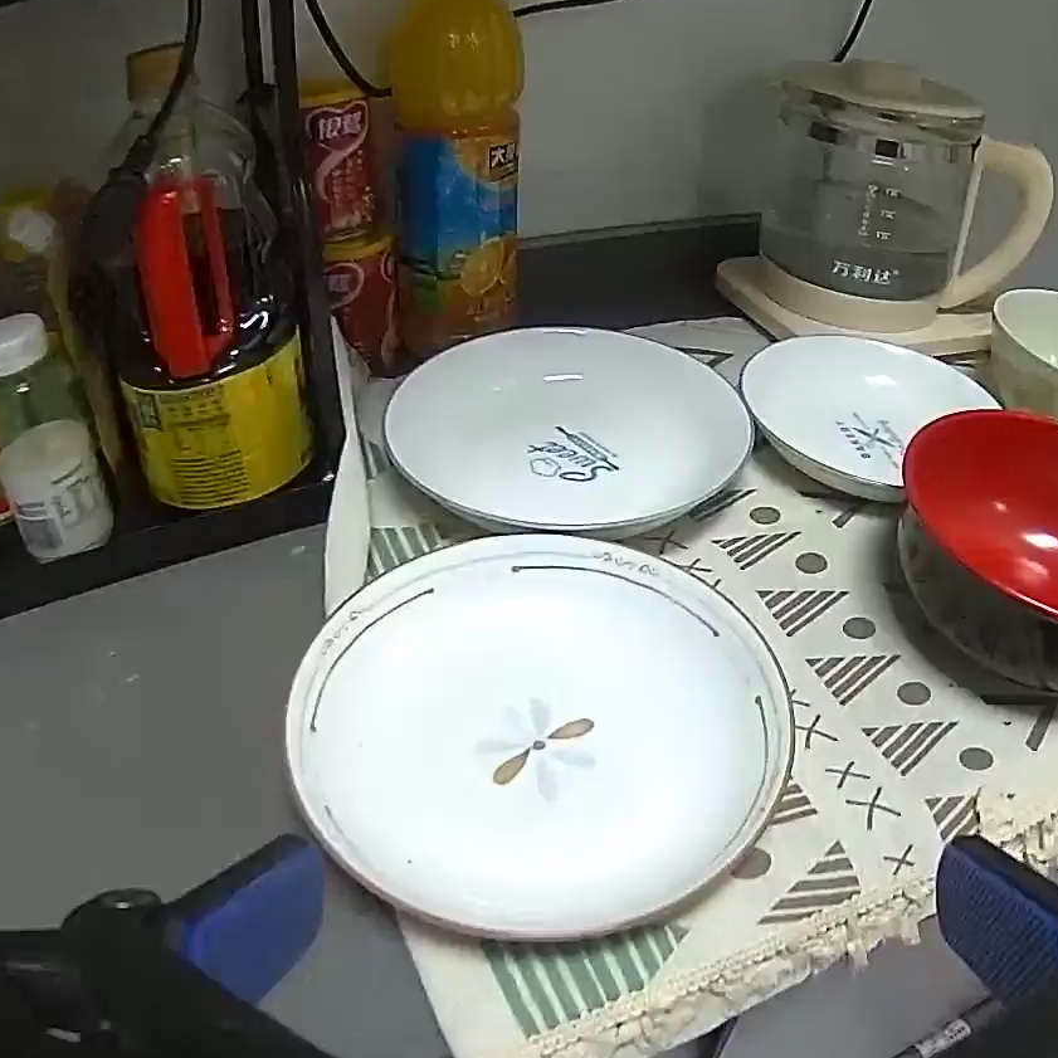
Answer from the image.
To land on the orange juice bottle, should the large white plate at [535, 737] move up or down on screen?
up
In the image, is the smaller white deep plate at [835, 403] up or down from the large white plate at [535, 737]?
up
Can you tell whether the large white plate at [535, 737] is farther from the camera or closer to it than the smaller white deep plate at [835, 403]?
closer
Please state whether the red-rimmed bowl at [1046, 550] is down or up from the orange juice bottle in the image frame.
down
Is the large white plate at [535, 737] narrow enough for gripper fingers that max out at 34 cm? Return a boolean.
true
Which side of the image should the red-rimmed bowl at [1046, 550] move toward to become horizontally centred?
left
